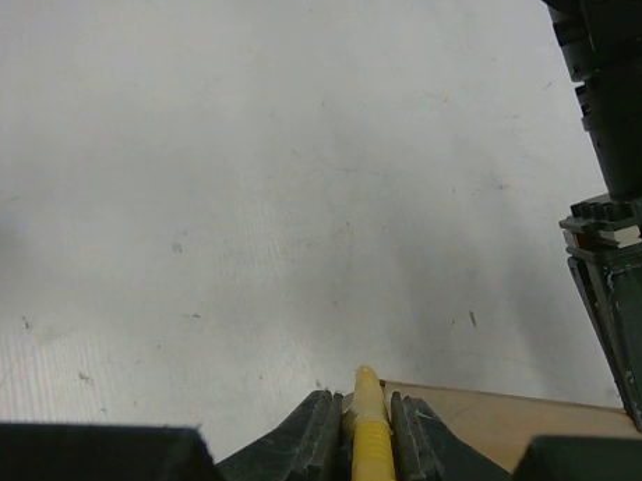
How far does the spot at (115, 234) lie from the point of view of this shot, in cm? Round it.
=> 40 centimetres
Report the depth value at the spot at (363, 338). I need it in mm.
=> 399 millimetres
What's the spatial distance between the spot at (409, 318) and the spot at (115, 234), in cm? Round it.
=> 22 centimetres
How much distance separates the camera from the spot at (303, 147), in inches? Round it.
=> 17 inches
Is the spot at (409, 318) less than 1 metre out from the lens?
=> yes
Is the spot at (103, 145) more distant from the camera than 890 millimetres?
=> no
